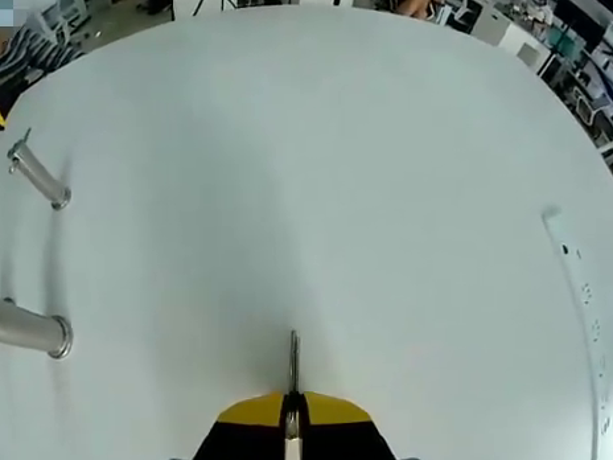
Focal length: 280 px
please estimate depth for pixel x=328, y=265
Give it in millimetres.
Approx. 147 millimetres
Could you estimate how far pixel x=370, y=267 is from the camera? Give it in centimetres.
Approx. 15.0 centimetres
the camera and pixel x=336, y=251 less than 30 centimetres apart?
Yes
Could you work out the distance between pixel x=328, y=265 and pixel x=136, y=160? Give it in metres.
Approx. 0.148 metres
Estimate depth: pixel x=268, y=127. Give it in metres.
Approx. 0.192 metres
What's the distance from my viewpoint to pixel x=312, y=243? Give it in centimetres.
Approx. 15.2 centimetres
